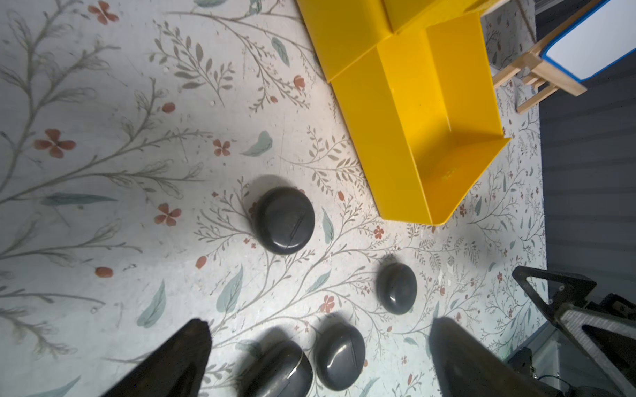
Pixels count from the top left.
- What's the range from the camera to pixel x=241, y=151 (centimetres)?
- Maybe 17cm.
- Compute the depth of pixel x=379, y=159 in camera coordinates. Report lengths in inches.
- It's 8in away.
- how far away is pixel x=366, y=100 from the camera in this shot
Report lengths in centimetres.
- Around 19cm.
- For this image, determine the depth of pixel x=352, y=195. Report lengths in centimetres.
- Somewhere near 23cm.
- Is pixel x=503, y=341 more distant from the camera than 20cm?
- yep
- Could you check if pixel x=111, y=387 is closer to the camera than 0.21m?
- yep
